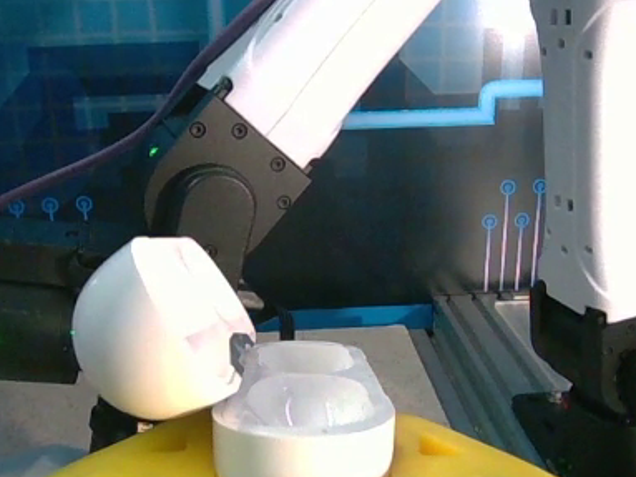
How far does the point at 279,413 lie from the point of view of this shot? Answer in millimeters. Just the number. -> 69
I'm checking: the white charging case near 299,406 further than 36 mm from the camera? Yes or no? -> Yes.
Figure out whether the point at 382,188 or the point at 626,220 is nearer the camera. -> point at 626,220
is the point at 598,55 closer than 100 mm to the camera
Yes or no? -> No.
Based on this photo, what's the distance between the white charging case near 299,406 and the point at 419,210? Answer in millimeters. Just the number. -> 656
